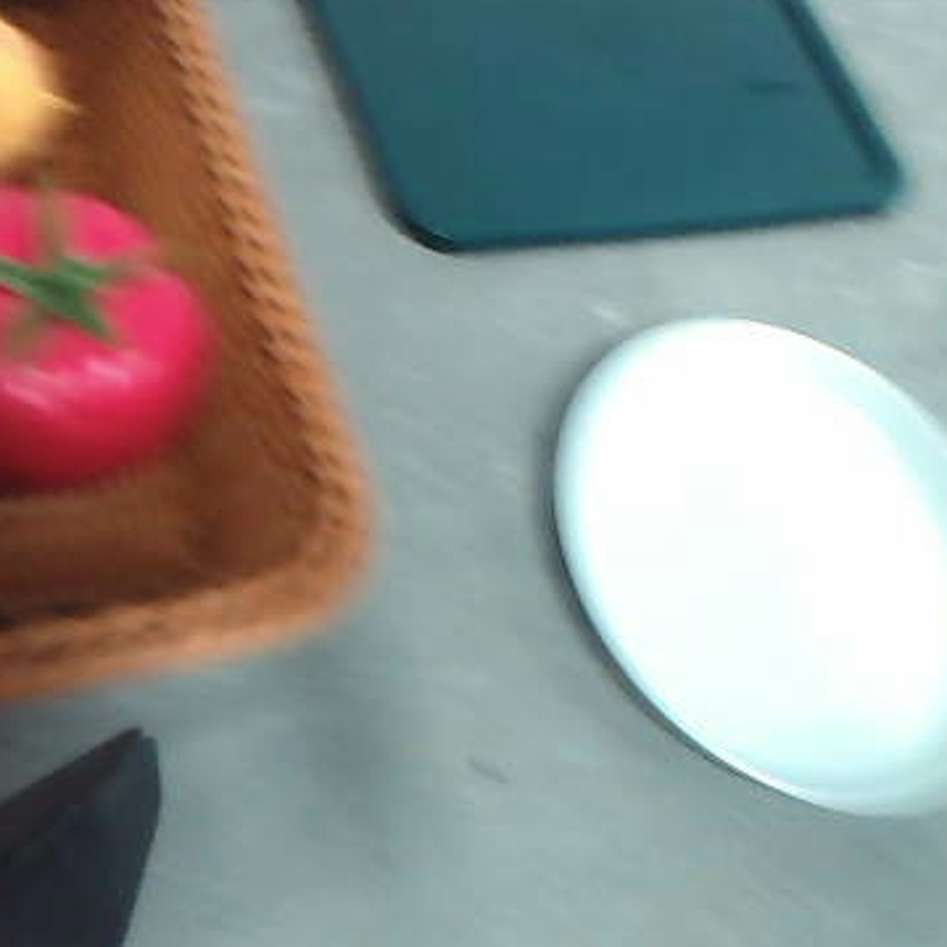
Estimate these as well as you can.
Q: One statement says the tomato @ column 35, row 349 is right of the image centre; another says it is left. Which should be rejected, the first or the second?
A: The first.
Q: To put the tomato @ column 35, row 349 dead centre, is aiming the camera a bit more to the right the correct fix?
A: No.
